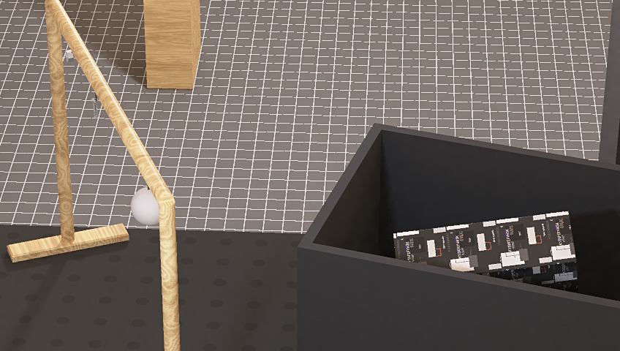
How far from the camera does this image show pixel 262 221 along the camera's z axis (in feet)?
14.866

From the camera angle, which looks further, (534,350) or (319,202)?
(319,202)

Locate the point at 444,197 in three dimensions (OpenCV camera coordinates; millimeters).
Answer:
(171, 28, 2623)

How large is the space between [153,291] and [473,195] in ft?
1.429

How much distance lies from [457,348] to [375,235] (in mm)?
330

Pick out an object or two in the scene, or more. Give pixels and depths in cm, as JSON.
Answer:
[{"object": "ball", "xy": [145, 207], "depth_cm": 224.6}]

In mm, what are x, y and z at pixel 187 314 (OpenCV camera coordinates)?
(-156, 178, 2642)

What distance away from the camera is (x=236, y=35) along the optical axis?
5.273 meters

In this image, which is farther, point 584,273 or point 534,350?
point 584,273

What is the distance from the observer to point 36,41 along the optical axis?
5.241m

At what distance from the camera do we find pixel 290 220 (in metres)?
4.534

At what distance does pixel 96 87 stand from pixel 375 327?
425 mm

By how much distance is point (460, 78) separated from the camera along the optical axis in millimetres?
5084

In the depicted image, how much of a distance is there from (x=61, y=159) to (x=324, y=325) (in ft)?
1.570

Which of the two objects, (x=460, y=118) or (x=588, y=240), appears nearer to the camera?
(x=588, y=240)

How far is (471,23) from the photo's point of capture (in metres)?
5.337

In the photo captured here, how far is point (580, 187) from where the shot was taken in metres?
2.550

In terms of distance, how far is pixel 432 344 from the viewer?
93.77 inches
